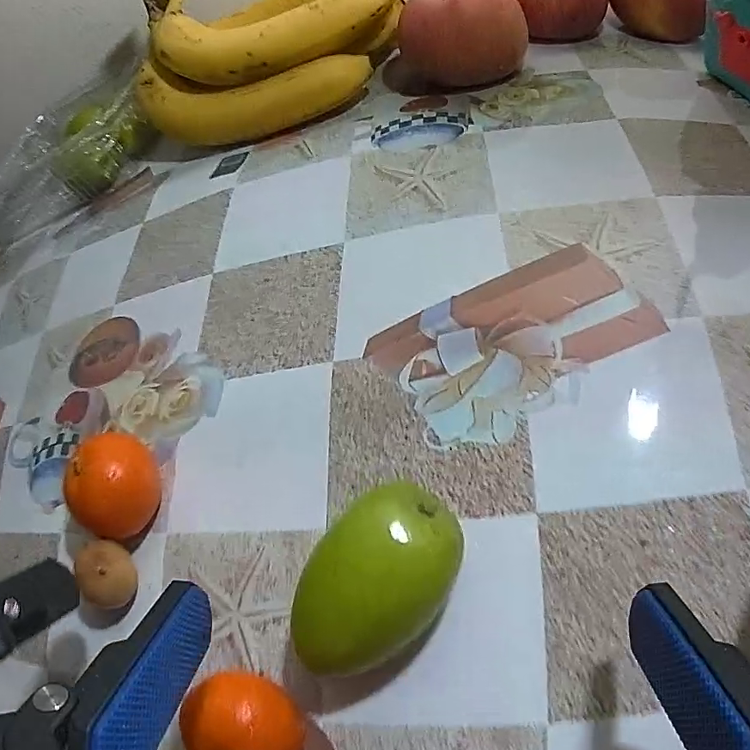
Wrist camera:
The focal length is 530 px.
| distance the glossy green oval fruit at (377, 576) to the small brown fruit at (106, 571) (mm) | 106 |
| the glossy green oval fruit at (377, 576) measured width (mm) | 35 |
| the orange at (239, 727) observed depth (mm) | 117 |
